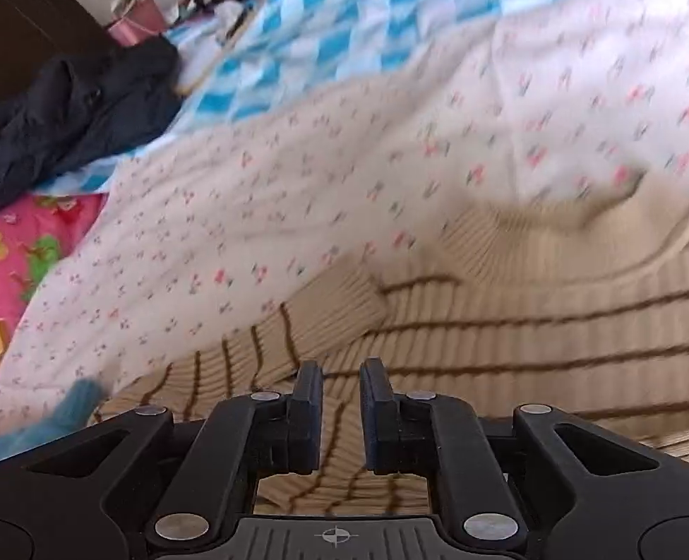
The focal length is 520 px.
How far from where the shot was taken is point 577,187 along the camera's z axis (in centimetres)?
30.0

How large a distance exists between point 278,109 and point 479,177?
34.6 centimetres

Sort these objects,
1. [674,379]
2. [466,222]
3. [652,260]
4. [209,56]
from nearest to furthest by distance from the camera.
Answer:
[674,379]
[652,260]
[466,222]
[209,56]

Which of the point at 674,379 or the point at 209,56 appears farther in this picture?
the point at 209,56

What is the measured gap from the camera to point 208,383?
1.151 ft

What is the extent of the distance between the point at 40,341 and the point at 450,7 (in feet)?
2.04

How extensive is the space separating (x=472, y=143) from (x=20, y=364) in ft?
1.81

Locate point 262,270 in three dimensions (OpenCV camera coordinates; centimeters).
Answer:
(-6.5, -0.7, 41.5)

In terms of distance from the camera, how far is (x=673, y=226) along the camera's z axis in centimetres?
23.6

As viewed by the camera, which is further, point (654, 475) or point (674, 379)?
point (674, 379)

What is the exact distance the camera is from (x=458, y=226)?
315 millimetres

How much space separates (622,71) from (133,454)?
0.38 metres

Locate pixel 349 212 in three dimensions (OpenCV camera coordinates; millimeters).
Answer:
(4, -52, 402)

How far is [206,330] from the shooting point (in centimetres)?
41.1

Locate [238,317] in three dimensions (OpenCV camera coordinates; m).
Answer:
(-0.083, 0.030, 0.408)

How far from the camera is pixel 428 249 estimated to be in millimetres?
316

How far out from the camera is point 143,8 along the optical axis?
53.72 inches

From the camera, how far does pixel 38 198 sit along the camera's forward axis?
725 millimetres

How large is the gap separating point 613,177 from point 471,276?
4.36 inches

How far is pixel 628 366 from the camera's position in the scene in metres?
0.22

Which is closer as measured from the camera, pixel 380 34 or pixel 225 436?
pixel 225 436

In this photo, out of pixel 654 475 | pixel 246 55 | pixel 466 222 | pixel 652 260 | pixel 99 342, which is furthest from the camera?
pixel 246 55

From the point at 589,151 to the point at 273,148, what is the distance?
34.3 centimetres
